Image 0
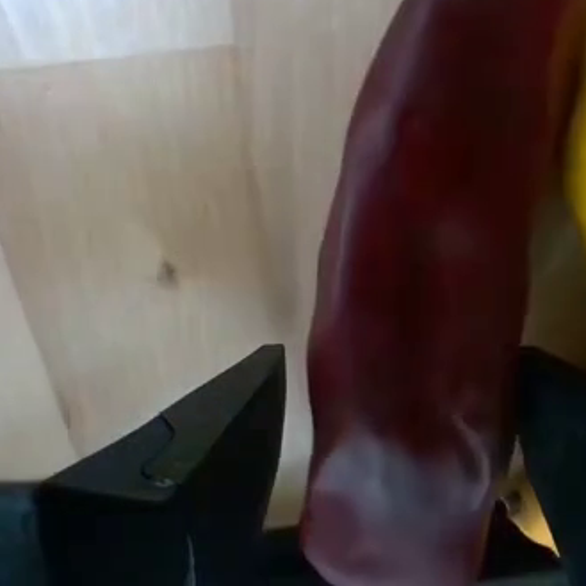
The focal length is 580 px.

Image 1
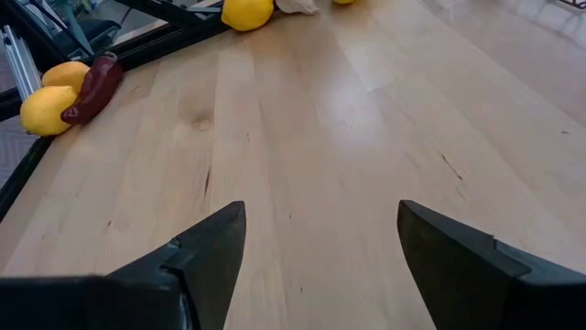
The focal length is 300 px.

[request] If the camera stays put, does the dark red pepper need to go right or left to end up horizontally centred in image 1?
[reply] Right.
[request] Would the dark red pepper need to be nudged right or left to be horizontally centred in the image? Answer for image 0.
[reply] Left.
